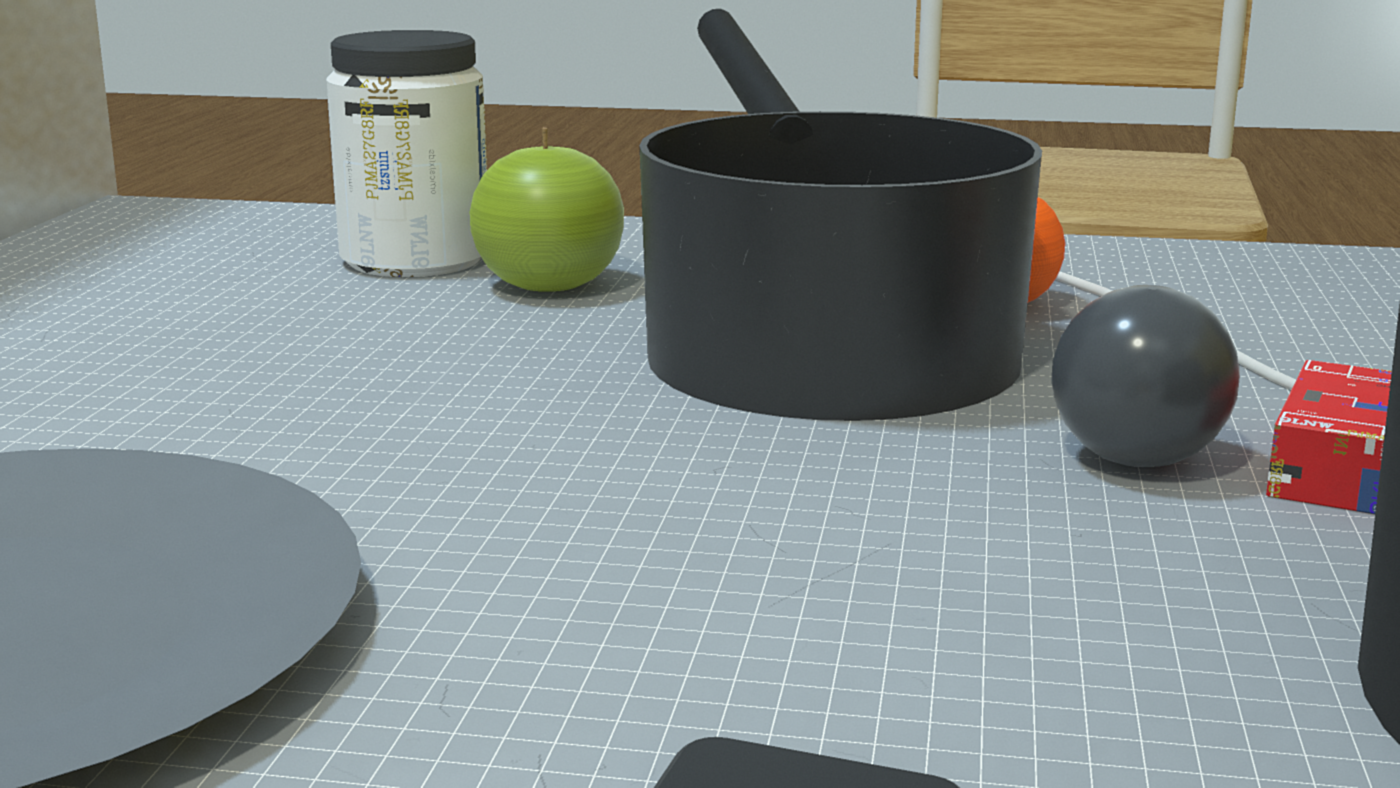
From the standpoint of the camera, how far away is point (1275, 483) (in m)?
0.586

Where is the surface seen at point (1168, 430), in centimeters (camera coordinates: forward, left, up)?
(58.3, -16.4, -1.3)

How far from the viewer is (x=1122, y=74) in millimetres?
2151

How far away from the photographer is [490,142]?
471.7 cm

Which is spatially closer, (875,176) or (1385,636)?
(1385,636)

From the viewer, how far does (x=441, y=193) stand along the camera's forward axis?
0.853m

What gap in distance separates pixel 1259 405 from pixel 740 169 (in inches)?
10.17

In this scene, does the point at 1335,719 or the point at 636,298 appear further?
the point at 636,298

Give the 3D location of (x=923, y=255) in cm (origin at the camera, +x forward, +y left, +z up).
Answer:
(64.3, -8.6, 5.3)

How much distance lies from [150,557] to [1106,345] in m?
0.330

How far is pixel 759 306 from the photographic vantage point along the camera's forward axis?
654mm

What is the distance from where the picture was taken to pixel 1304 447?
0.578 m

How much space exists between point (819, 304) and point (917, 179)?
0.162 metres

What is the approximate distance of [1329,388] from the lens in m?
0.614

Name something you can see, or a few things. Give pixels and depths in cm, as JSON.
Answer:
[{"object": "ball", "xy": [1145, 376], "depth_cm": 57.8}, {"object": "jar", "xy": [406, 150], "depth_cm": 84.0}]

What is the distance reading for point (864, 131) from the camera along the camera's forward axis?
0.787m

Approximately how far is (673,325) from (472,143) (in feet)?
0.742

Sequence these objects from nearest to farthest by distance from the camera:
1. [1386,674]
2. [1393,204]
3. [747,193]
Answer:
[1386,674]
[747,193]
[1393,204]
